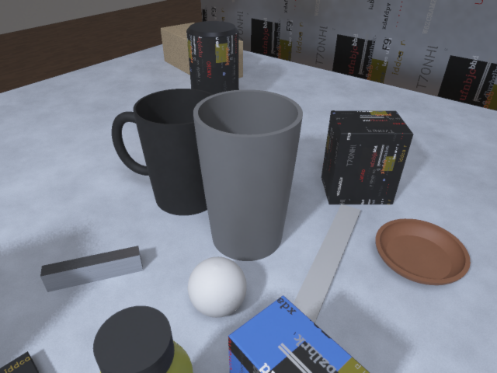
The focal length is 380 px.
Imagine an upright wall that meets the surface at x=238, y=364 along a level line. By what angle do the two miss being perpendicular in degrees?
90
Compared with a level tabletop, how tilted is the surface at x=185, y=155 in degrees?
87
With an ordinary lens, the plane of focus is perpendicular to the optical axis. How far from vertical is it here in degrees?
36
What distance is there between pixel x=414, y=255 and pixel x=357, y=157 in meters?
0.100
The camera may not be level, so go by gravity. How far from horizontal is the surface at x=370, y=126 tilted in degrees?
0
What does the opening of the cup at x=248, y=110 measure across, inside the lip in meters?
0.073
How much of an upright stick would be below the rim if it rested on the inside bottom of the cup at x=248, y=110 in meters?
0.116
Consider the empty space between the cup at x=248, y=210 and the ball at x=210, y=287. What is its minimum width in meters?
0.025
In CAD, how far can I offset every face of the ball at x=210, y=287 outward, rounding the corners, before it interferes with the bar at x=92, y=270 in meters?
0.052
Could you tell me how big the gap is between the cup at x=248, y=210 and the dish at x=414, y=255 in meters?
0.079
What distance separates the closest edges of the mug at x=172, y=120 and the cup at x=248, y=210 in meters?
0.009
